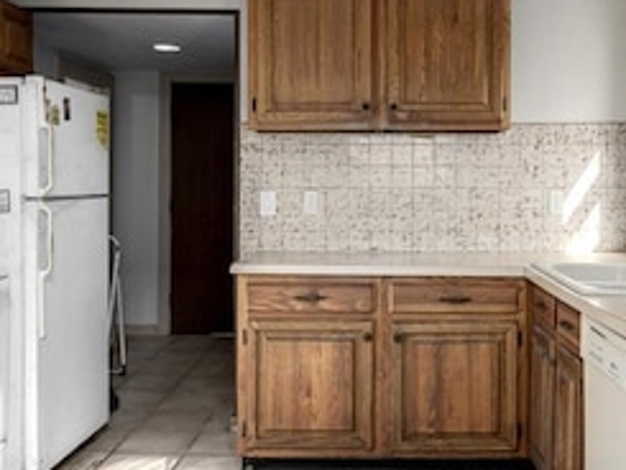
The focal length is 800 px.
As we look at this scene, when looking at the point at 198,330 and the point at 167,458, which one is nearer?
the point at 167,458

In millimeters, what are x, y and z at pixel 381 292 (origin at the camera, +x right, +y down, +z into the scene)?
(291, 230, 3283)

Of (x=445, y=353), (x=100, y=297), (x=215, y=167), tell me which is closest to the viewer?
(x=445, y=353)

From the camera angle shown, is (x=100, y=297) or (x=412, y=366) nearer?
(x=412, y=366)

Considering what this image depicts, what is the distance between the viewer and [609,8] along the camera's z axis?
3.74 m

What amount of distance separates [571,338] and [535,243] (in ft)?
4.02

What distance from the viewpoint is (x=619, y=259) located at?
348 cm

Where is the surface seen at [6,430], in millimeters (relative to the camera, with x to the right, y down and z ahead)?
(-1158, 737, 3221)

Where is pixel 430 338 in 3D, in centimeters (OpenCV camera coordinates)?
(49, 42, 328)

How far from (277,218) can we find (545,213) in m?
1.29

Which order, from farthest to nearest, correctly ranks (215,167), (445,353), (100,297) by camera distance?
(215,167) → (100,297) → (445,353)

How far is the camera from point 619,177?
148 inches

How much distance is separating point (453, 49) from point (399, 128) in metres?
0.43

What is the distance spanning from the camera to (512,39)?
3713mm

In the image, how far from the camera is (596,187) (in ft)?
12.3

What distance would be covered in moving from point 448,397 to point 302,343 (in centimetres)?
64

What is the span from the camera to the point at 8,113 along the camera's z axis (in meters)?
3.21

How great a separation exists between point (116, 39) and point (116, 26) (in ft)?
1.42

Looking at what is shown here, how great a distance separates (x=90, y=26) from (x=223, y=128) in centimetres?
195

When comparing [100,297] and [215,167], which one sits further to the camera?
[215,167]

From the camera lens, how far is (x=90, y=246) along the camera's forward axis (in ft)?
12.4

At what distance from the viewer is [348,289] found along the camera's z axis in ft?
10.8

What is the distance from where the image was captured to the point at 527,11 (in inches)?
148
